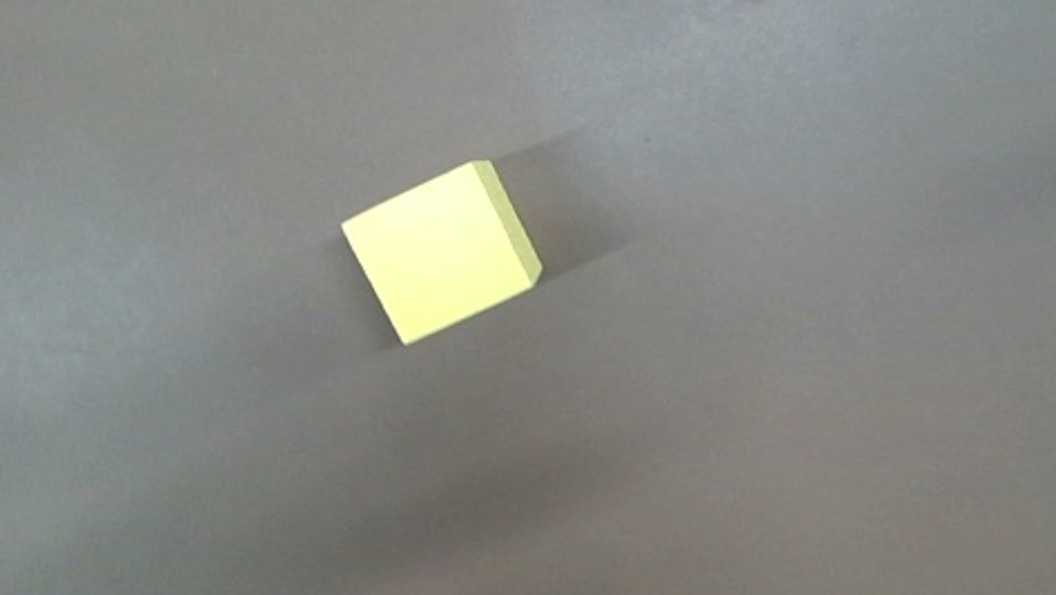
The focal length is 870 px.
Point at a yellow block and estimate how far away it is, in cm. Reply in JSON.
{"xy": [442, 250], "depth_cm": 36.6}
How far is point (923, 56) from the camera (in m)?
0.417
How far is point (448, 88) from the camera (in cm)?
41.2
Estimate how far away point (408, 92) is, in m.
0.412
